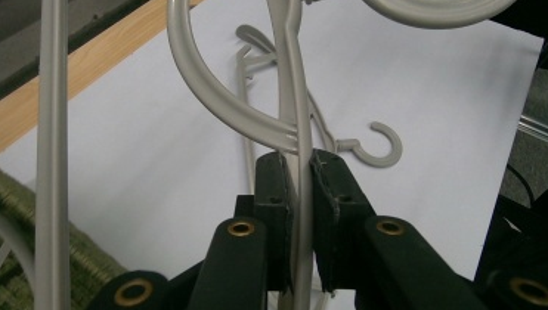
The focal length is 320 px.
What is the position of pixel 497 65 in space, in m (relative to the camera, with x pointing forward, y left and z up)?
(0.476, -0.325, 0.130)

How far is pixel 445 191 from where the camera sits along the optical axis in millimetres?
359

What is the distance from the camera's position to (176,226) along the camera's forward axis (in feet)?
1.05

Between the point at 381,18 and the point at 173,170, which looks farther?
the point at 381,18

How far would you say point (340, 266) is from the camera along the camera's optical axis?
7.7cm

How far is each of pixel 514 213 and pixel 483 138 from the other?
16.5 centimetres

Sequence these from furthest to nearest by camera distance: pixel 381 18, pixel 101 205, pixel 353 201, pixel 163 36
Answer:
pixel 381 18
pixel 163 36
pixel 101 205
pixel 353 201

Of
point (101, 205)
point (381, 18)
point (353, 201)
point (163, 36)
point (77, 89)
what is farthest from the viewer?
point (381, 18)

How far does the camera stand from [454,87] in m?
0.45

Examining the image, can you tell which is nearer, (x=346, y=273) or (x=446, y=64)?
(x=346, y=273)

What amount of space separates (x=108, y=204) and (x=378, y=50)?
16.45 inches

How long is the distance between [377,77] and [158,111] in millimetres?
298

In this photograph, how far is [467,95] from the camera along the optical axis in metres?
0.44

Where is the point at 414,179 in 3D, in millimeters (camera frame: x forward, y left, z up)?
(366, -158, -28)

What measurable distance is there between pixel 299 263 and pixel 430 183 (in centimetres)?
31.9

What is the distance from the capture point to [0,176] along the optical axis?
0.717 ft

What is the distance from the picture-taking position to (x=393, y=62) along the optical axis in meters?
0.47

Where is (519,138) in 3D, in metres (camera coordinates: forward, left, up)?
(1.191, -0.896, 0.062)

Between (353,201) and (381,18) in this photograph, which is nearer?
(353,201)

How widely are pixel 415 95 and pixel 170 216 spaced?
13.70 inches

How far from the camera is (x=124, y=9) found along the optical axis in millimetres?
1519

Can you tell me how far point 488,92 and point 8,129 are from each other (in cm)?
62.9

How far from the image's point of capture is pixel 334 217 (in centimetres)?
7.5
